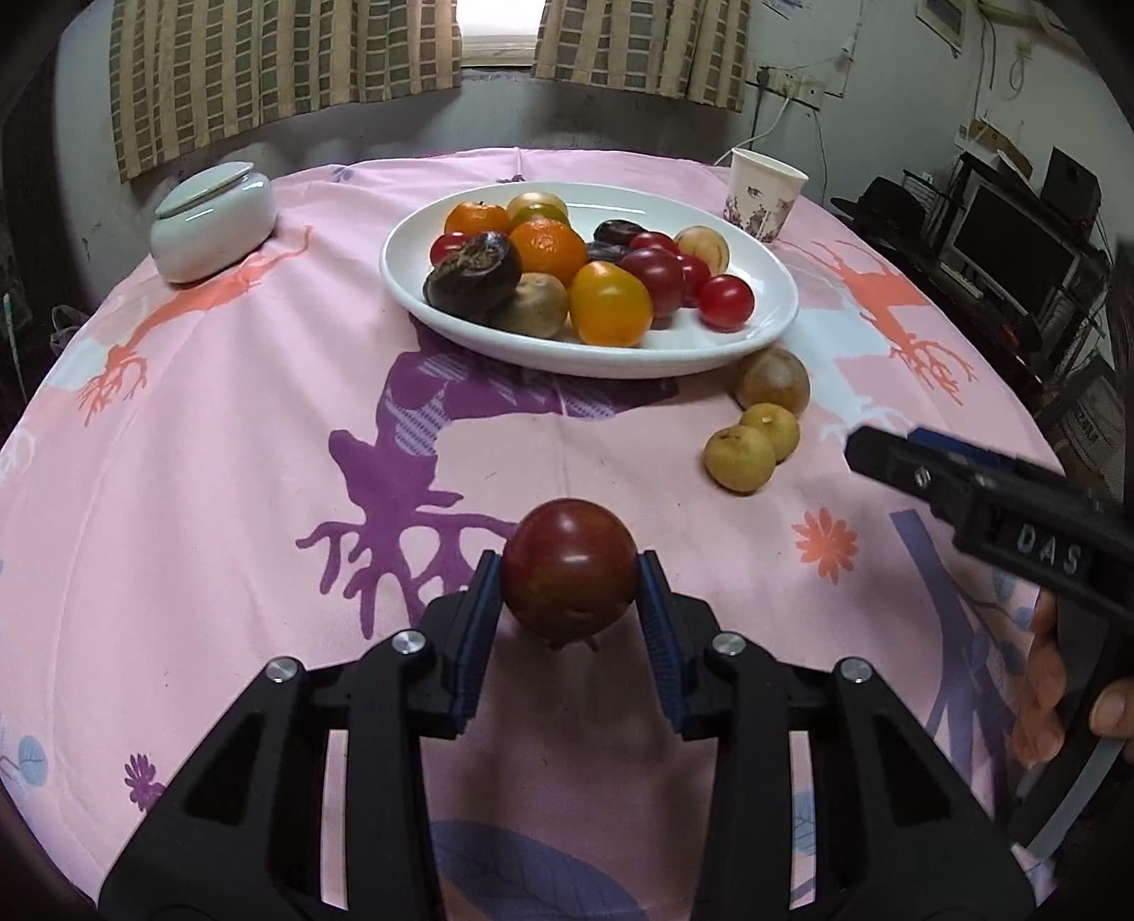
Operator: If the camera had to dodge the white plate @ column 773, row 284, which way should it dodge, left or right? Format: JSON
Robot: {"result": "left"}
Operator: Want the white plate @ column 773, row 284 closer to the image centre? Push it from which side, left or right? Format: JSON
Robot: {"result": "right"}
